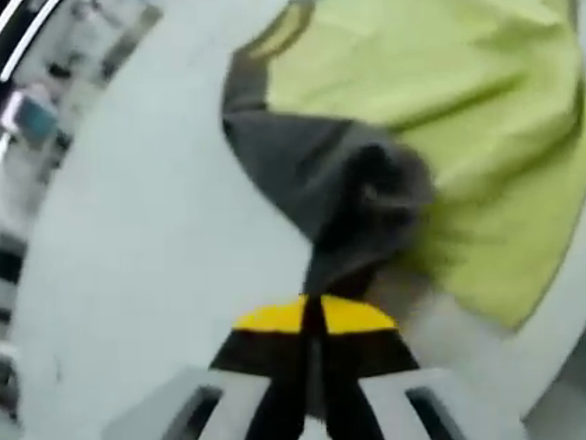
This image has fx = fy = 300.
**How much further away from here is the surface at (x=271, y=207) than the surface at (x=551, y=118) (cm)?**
about 12.4cm

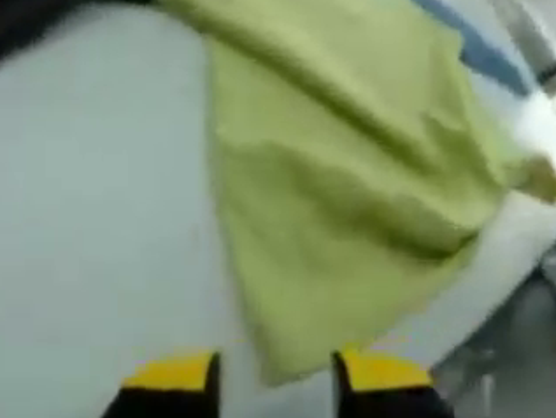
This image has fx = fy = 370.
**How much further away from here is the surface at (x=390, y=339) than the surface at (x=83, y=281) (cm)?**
about 6.2cm

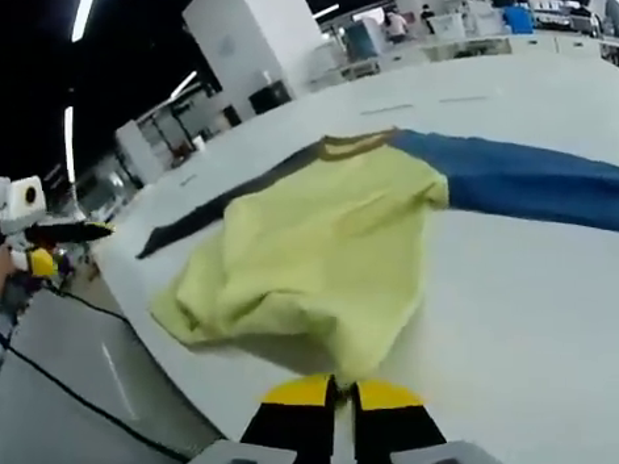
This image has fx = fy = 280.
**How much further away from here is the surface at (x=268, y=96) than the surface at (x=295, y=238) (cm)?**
about 241.7cm

